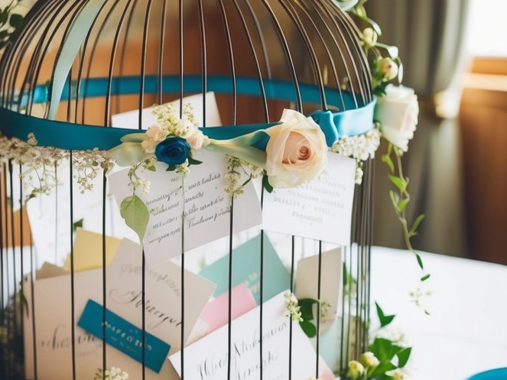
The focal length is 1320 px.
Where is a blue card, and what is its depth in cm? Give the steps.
Location: (124, 336)
Edges: (83, 312), (165, 360)
Size in pixels = sqrt((165 - 83)^2 + (360 - 312)^2) = 95 px
Actual size: about 6.8 cm
Depth = focal length * actual size / size in pixels = 1320 * 6.8 / 95 = 94.5 cm
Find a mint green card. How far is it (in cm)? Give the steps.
Location: (251, 270)
Edges: (199, 271), (287, 271)
Size in pixels = 287 - 199 = 88 px
Actual size: about 6.6 cm
Depth = focal length * actual size / size in pixels = 1320 * 6.6 / 88 = 99.0 cm
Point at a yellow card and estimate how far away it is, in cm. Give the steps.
Location: (91, 250)
Edges: (65, 262), (120, 238)
Size in pixels = sqrt((120 - 65)^2 + (262 - 238)^2) = 60 px
Actual size: about 4.7 cm
Depth = focal length * actual size / size in pixels = 1320 * 4.7 / 60 = 103.4 cm
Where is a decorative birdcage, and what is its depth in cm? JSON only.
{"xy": [183, 209], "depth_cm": 89.5}
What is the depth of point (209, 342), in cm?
92.7
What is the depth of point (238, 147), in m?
0.880
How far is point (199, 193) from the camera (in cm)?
89.9
